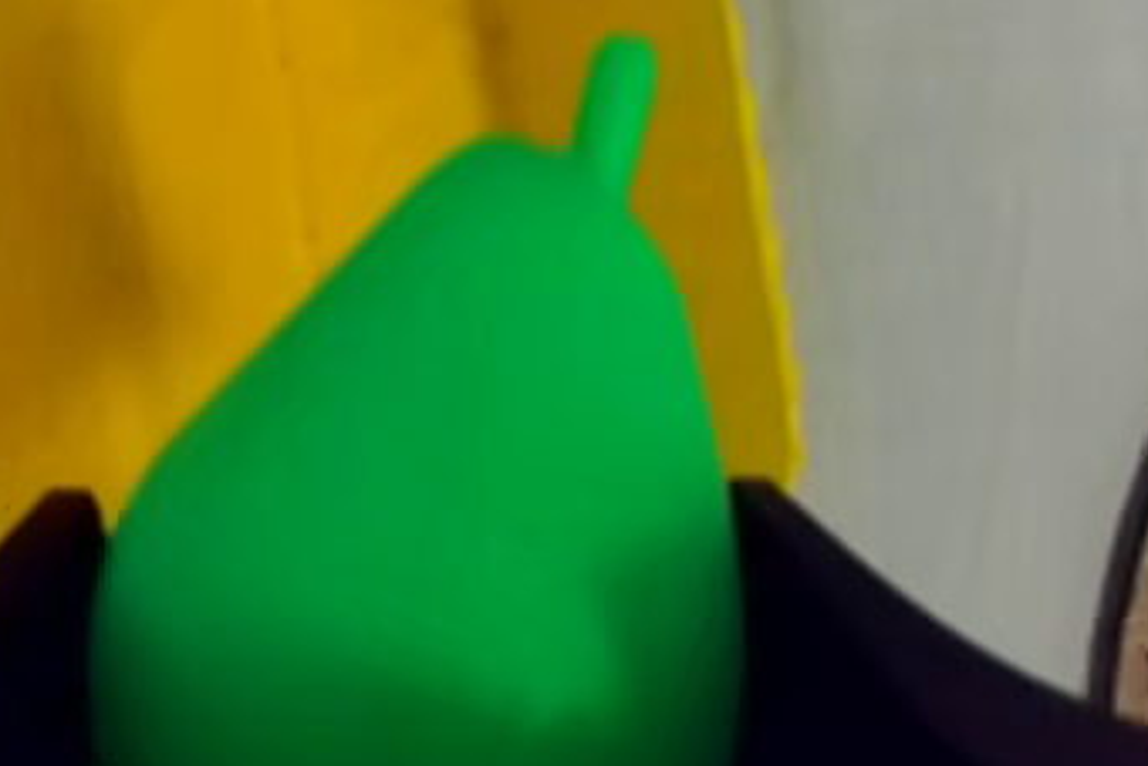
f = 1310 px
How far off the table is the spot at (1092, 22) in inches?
0.0 in
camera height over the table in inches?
14.8 in
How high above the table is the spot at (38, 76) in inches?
1.0 in
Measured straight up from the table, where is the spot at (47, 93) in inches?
0.9 in
